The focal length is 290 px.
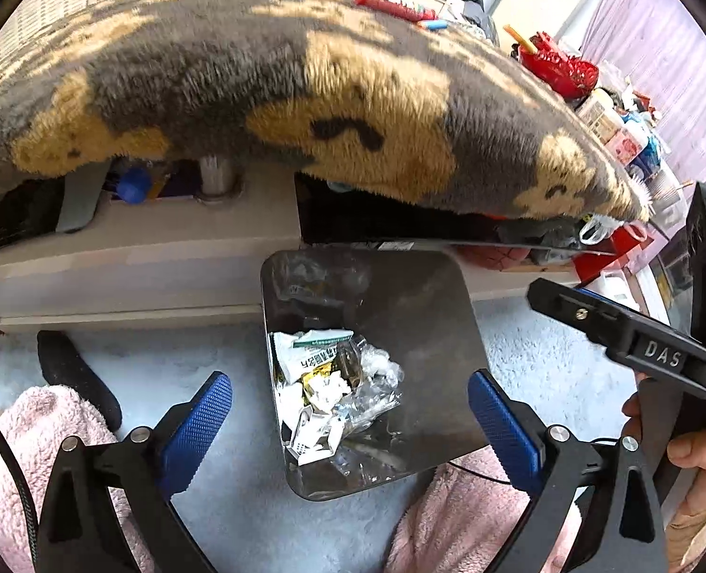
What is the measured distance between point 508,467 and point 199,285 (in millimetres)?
316

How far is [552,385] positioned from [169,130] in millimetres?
808

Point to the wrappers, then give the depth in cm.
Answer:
(318, 360), 36.1 cm

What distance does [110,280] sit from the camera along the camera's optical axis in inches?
9.05

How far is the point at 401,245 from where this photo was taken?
1.011ft

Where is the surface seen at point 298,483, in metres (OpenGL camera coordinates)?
(-0.037, -0.136, -0.165)

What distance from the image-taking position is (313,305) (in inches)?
14.52

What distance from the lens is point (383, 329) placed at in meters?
0.38

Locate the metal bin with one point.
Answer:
(446, 317)

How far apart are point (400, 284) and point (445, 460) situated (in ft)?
0.54

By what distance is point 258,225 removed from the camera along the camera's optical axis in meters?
0.25

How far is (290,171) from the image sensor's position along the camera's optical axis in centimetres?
28.2

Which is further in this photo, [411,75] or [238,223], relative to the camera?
[238,223]

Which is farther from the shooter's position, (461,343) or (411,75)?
(461,343)

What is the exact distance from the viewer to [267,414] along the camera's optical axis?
0.38 meters

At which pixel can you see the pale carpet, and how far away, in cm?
(238, 507), 30.5 cm

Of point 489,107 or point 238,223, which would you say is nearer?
point 489,107

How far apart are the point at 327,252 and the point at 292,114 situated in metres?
0.14

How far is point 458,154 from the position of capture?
0.498 feet

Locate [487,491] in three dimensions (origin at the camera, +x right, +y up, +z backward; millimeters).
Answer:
(179, -271, -284)
